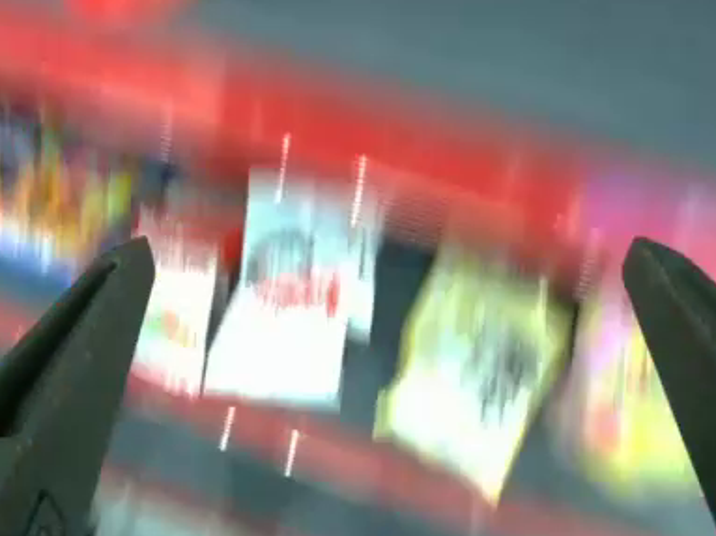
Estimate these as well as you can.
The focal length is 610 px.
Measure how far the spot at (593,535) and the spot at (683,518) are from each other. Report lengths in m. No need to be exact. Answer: 0.08 meters or so.
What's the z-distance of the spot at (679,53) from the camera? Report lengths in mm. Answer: 270 millimeters, roughly.
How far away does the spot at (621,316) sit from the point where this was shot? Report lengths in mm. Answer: Roughly 507 millimeters.
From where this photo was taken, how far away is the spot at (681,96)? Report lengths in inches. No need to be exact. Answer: Roughly 10 inches.
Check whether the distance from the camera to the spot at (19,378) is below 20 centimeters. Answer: Yes
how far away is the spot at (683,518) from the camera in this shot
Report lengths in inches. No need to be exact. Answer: 23 inches or so.
